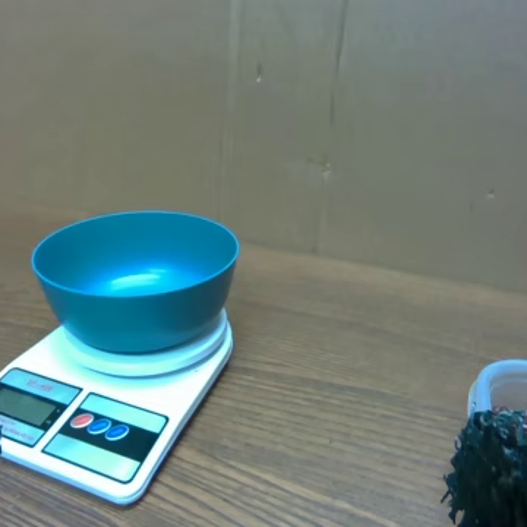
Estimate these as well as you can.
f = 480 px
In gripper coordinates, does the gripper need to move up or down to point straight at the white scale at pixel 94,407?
Down
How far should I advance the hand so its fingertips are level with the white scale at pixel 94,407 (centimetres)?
19.4 centimetres
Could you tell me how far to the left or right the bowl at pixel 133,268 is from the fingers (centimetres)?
Left by 10.0 centimetres
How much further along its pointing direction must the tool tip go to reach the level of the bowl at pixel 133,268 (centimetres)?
35.5 centimetres
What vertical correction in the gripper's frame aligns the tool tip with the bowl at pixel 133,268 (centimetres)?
Down by 13.2 centimetres
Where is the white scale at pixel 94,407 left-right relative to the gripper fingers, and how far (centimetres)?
Left by 10.0 centimetres
